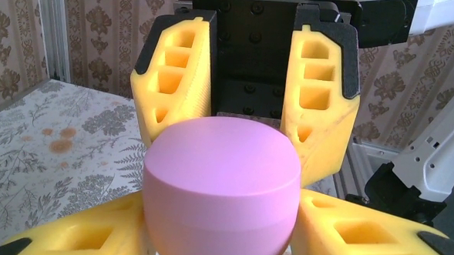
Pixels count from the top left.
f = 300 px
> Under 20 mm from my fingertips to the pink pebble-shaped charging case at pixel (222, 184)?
No.
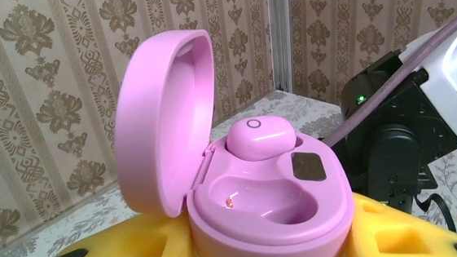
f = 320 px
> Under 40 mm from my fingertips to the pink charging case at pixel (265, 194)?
Yes.
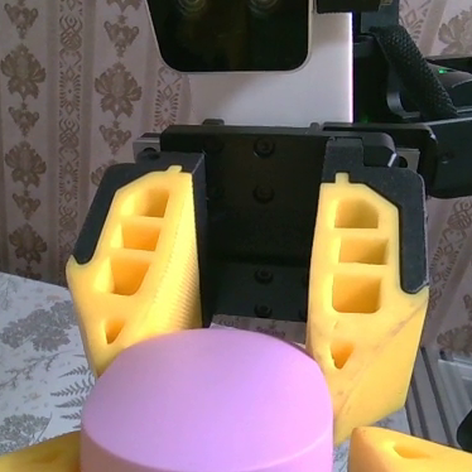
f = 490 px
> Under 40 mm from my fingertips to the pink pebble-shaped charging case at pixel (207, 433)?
Yes.
